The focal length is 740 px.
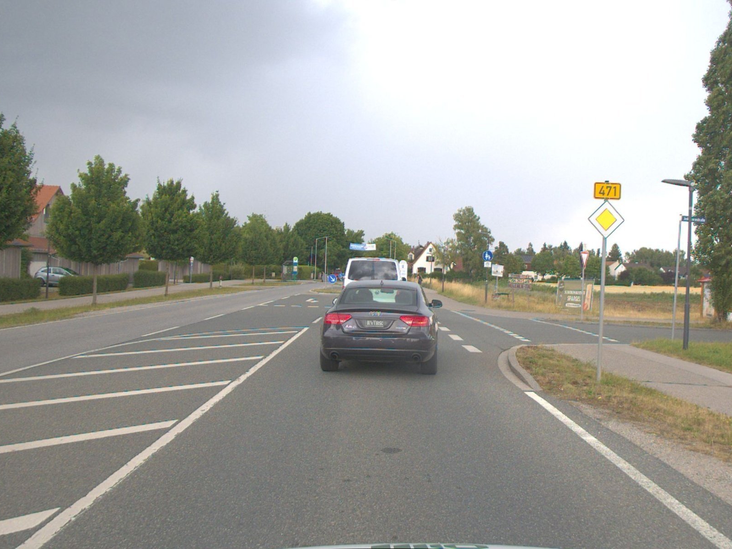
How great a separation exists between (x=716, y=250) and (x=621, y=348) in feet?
47.1

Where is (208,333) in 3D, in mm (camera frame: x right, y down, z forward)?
(-3838, 1371, 18183)

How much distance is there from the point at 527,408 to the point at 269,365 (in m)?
5.01

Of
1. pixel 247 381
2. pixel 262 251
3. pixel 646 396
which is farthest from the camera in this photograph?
pixel 262 251

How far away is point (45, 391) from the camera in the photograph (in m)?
9.31

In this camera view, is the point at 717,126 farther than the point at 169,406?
Yes

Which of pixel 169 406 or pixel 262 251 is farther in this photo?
pixel 262 251

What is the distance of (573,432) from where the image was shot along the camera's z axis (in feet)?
23.7

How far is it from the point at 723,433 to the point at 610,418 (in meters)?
1.12

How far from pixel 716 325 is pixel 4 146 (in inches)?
1093

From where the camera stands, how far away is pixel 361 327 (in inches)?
415

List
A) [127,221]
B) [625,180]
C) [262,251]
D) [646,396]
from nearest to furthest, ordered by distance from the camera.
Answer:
[646,396]
[625,180]
[127,221]
[262,251]

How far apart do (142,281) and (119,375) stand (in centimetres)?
5123

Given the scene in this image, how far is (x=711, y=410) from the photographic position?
9050mm

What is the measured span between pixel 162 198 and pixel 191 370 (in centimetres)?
3802

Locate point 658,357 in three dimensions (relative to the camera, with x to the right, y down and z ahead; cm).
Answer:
(672, 181, 1676)

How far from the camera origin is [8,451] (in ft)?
20.6

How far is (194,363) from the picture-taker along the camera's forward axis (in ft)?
40.4

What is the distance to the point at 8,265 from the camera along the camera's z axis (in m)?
40.7

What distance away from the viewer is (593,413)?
831 centimetres

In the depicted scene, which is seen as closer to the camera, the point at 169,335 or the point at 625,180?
the point at 625,180

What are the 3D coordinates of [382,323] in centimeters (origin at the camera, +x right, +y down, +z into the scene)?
(23, 66, 1049)

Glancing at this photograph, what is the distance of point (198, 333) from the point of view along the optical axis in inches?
717
